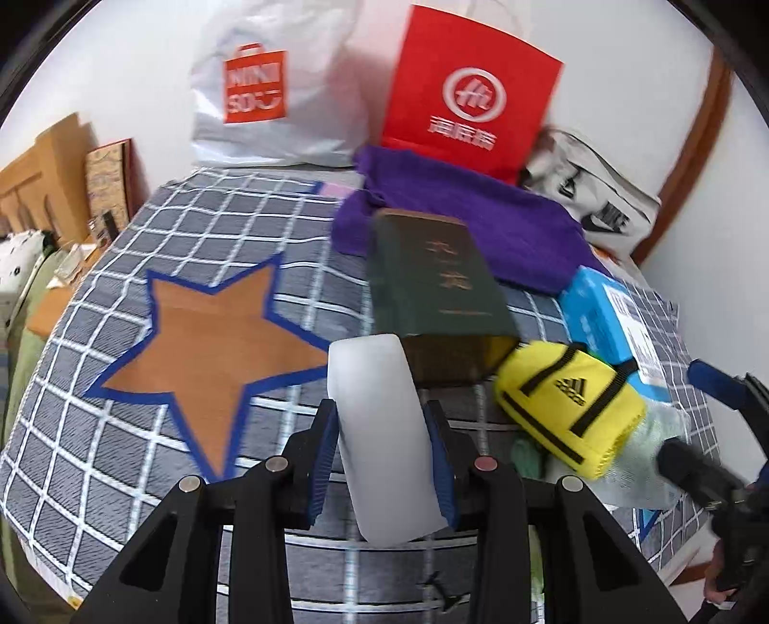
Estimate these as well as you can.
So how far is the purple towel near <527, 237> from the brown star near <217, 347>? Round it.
39cm.
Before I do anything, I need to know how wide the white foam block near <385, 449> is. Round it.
3cm.
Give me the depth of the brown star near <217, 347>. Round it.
18cm.
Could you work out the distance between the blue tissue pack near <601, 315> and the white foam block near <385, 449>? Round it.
24cm.
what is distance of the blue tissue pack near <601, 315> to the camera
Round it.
22cm.
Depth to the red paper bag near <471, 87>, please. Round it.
28cm.
